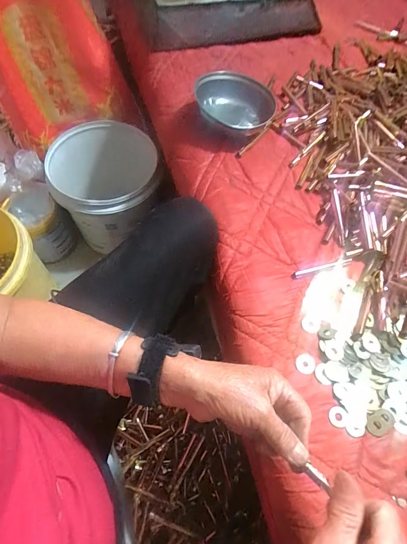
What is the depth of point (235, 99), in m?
0.532
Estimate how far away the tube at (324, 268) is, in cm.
45.4
